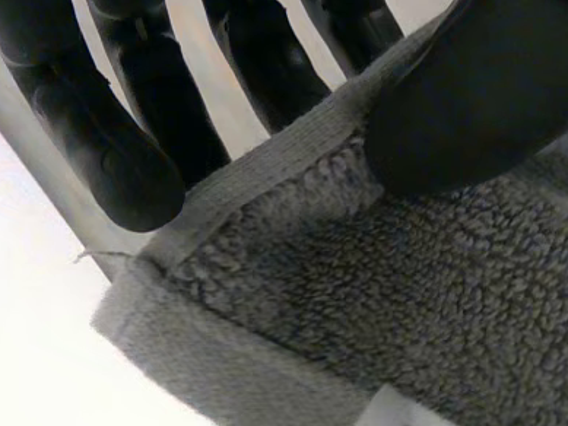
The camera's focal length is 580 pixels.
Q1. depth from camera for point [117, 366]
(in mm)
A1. Roughly 661 mm.

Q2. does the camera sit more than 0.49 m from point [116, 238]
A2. Yep.

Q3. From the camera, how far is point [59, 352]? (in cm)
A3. Roughly 63.4 cm.

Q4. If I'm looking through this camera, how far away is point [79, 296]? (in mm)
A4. Roughly 670 mm.

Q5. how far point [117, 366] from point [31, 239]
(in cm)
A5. Roughly 18.3 cm.

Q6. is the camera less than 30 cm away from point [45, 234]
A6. Nope.

